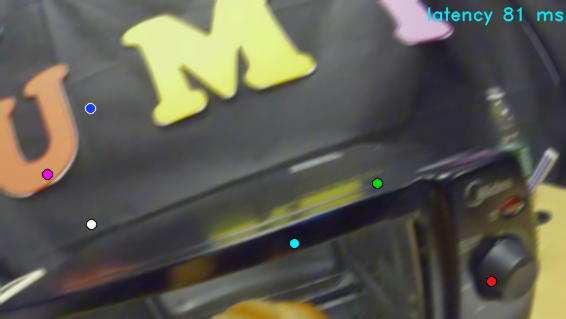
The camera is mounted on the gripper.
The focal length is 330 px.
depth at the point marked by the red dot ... 5.3 inches.
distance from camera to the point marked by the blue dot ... 24.1 inches.
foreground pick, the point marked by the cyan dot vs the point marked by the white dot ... The point marked by the cyan dot.
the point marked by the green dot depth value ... 6.2 inches.
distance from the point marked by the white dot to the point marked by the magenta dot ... 6.9 inches.
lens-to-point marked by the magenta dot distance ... 23.2 inches.
